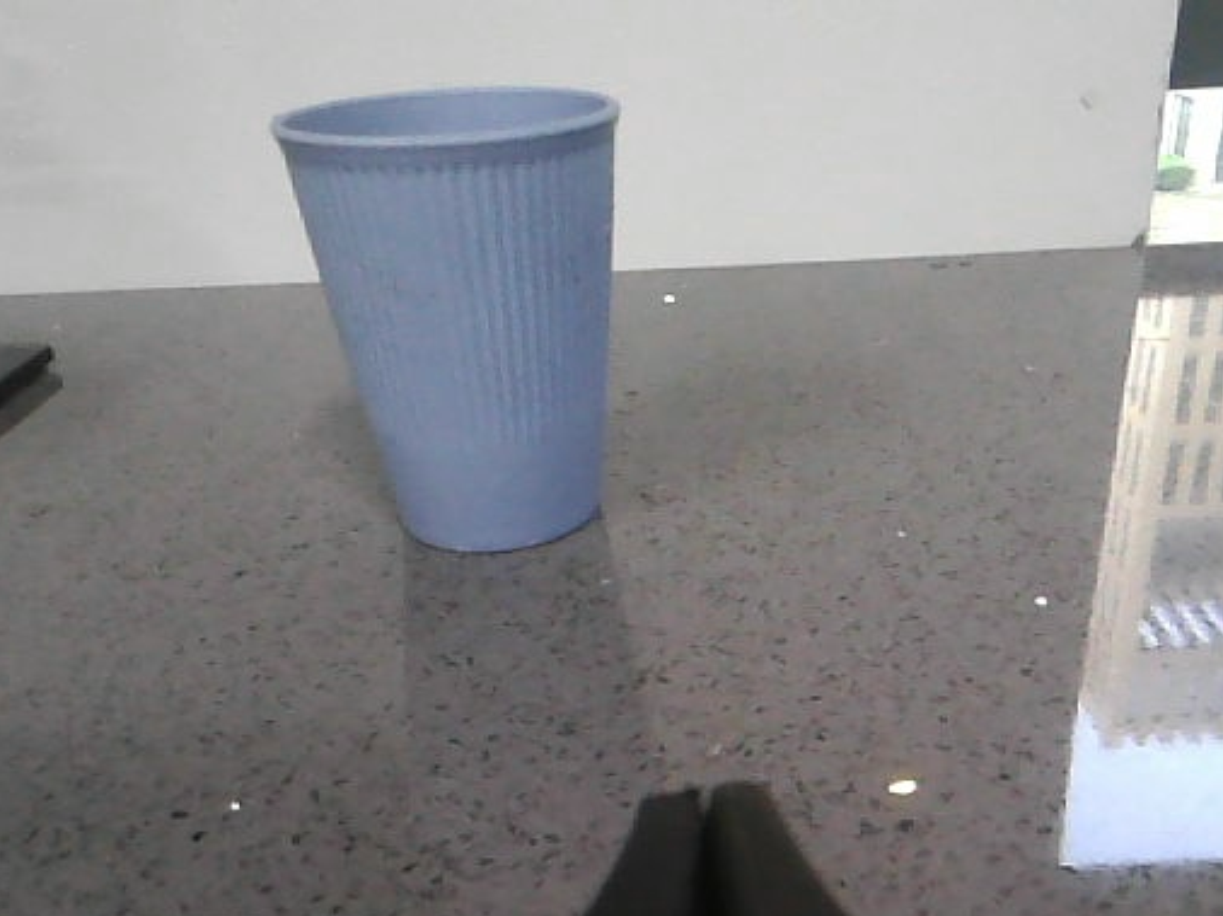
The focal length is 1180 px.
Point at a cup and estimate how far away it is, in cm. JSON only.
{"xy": [460, 317], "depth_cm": 27.7}
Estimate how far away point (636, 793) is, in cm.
22.9
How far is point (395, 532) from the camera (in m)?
0.330
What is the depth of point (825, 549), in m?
0.314
